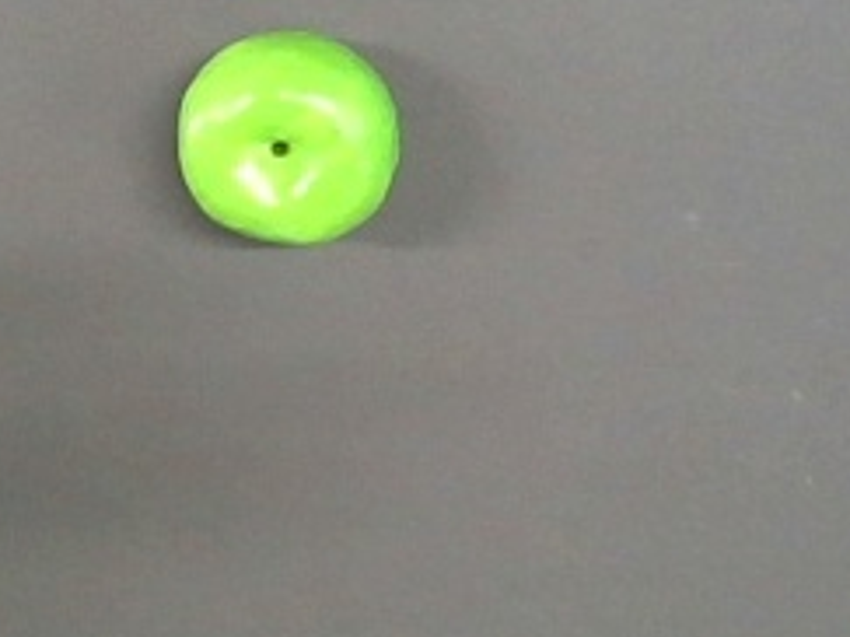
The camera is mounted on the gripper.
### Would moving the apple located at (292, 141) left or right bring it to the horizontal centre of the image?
right

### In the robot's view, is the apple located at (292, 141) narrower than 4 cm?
no

